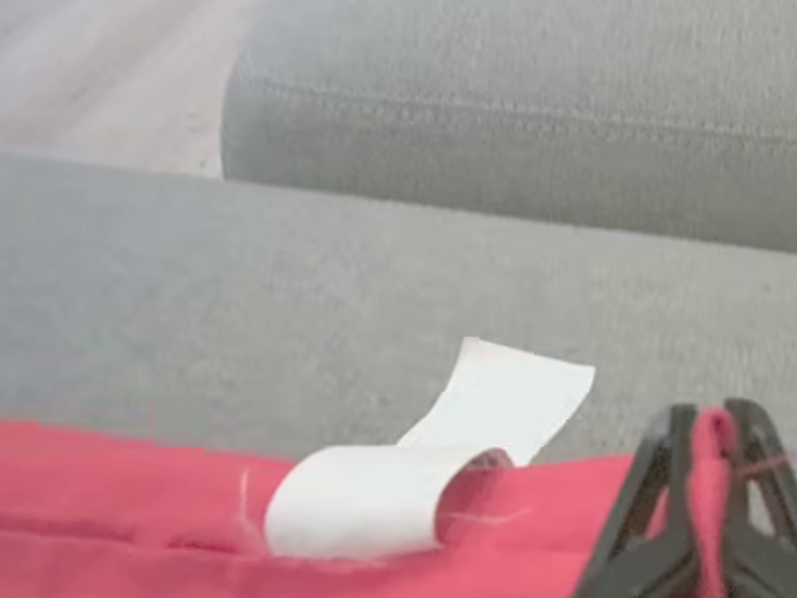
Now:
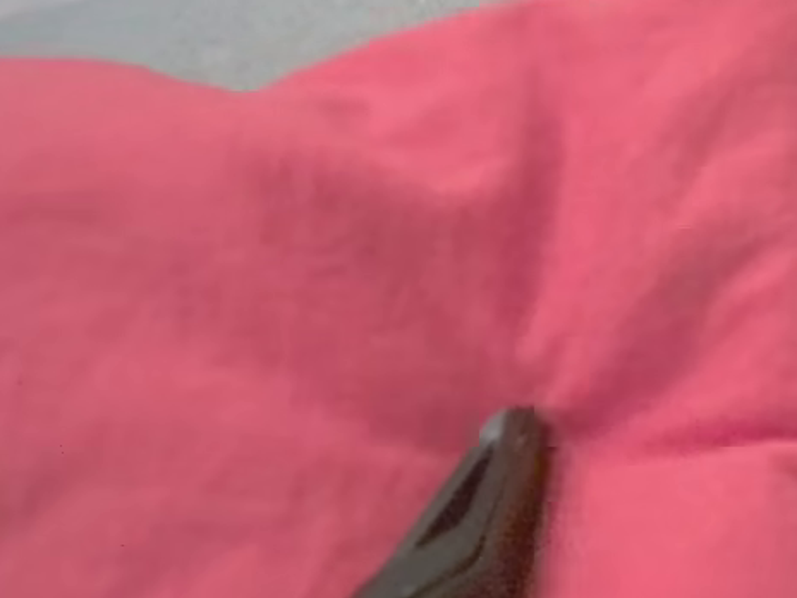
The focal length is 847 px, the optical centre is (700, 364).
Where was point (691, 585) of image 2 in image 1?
out of view
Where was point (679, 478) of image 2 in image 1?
out of view
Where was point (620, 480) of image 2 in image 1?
out of view
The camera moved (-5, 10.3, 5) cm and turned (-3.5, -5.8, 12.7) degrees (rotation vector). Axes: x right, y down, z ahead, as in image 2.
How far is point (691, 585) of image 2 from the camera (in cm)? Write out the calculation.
Match in image 1: out of view, so can't triangulate
Depth ≈ 8.1 cm
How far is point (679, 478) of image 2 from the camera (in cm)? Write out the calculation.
Match in image 1: out of view, so can't triangulate
Depth ≈ 9.2 cm
